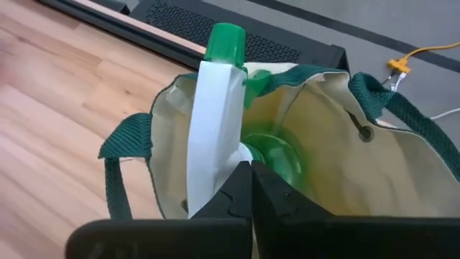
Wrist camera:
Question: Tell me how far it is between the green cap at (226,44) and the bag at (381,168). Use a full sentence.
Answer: The straight-line distance between the green cap at (226,44) and the bag at (381,168) is 130 mm.

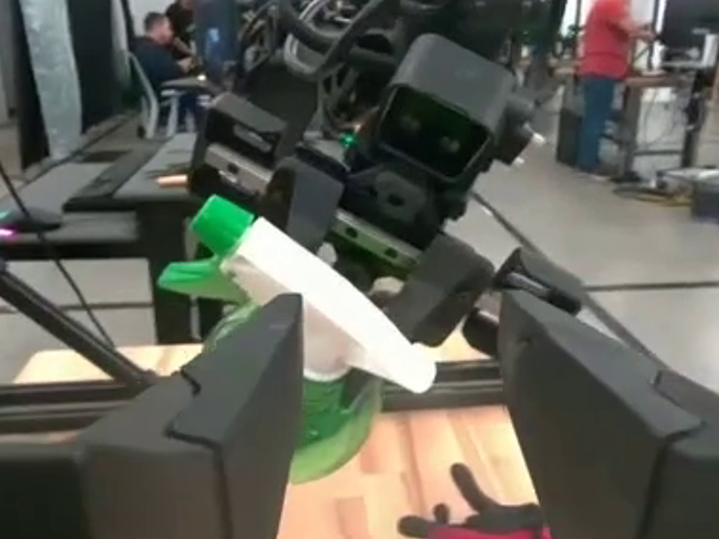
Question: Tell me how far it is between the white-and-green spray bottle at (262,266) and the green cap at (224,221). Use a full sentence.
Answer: The straight-line distance between the white-and-green spray bottle at (262,266) and the green cap at (224,221) is 18 mm.

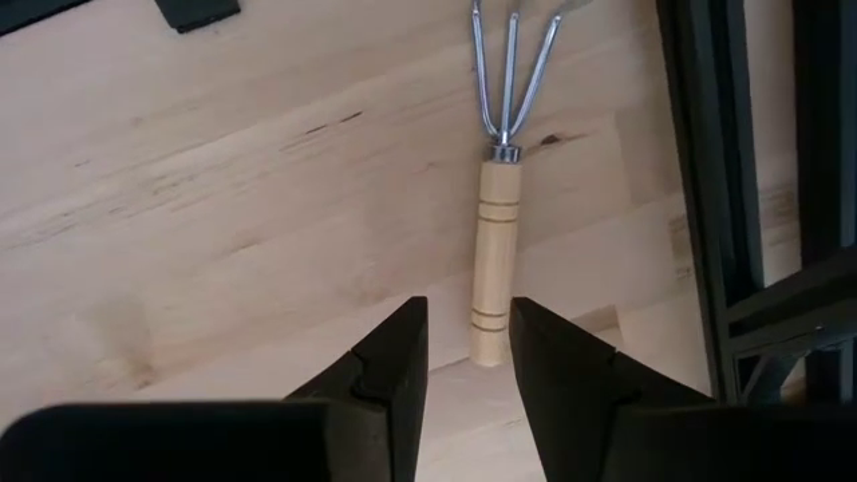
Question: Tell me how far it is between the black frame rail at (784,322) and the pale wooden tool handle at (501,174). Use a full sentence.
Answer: The straight-line distance between the black frame rail at (784,322) and the pale wooden tool handle at (501,174) is 126 mm.

